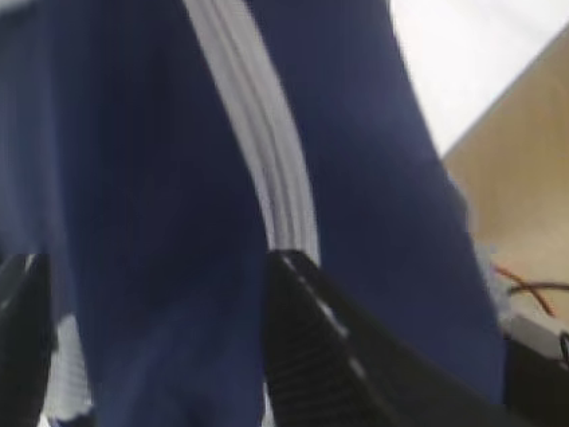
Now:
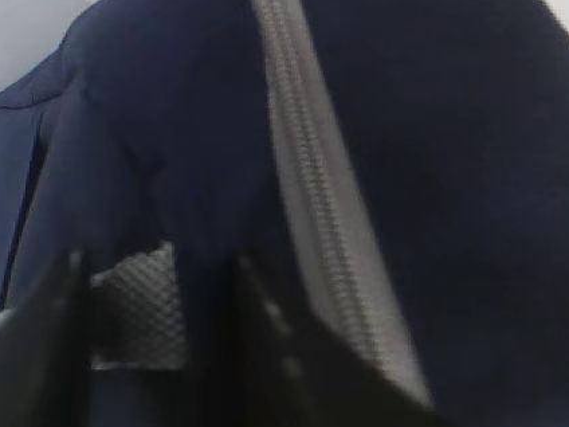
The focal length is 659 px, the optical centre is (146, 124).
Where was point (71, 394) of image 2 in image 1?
on the gripper
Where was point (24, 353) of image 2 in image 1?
on the gripper
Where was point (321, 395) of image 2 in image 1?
on the gripper
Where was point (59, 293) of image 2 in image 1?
on the gripper
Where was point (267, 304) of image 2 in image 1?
on the gripper
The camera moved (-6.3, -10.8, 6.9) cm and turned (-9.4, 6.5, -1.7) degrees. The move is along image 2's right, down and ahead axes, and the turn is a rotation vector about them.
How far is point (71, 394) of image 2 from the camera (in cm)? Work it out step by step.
Match in image 1: it moves with the camera, so can't triangulate
Depth by eye ≈ 9.3 cm
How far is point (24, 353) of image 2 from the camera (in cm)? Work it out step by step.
Match in image 1: it moves with the camera, so can't triangulate
Depth by eye ≈ 8.2 cm
